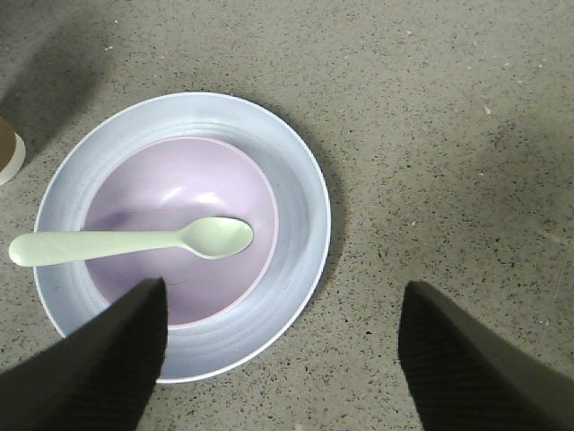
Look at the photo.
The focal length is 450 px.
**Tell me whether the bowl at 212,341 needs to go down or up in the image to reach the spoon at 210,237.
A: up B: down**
A

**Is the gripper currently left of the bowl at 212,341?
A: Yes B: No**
B

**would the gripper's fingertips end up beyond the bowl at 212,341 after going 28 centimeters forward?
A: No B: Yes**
B

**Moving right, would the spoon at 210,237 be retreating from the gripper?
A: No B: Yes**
A

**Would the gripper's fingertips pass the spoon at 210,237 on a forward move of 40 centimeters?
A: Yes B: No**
A

